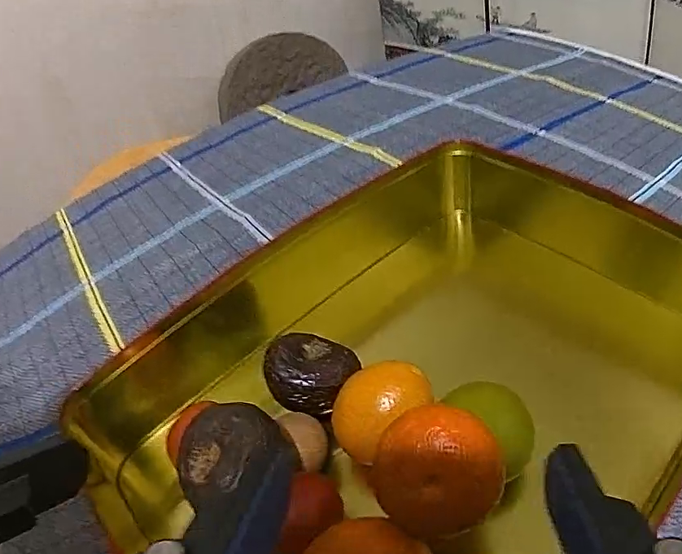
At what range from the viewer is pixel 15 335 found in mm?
286

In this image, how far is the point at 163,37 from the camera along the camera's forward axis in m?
1.348

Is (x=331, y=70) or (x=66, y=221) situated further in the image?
(x=331, y=70)

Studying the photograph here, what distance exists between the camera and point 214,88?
1.515 meters

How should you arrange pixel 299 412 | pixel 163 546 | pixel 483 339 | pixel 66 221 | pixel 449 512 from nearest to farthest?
1. pixel 163 546
2. pixel 449 512
3. pixel 299 412
4. pixel 483 339
5. pixel 66 221

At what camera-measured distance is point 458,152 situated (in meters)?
0.252

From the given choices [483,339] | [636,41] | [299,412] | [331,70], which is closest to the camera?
[299,412]

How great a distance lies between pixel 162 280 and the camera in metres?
0.291

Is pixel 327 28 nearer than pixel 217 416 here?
No

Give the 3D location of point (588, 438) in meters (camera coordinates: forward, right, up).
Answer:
(0.167, 0.094, -0.061)

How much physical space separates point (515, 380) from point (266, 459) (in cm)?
12.8

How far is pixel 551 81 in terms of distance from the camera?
1.427 feet

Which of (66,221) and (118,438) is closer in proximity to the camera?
(118,438)

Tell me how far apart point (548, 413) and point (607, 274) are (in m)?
0.088

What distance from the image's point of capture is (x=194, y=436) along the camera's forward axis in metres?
0.147

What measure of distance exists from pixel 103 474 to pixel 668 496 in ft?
0.654

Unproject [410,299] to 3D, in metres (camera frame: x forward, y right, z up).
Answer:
(0.240, 0.033, -0.011)

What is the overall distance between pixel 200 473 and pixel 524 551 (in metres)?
0.109

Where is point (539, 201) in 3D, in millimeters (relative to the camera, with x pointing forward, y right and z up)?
(235, 98, 39)

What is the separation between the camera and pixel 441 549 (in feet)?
0.489

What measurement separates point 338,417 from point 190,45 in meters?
1.542

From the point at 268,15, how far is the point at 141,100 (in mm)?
487

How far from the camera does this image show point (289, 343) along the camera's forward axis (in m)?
0.194
